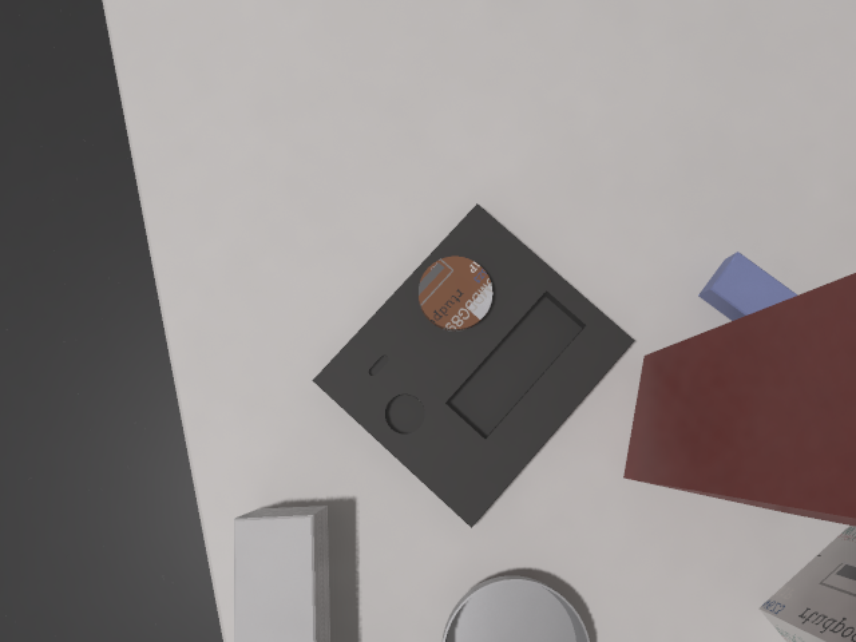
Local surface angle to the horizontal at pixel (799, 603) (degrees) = 90
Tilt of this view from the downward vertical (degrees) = 9
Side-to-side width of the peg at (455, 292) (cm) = 3.7
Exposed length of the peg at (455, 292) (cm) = 0.8
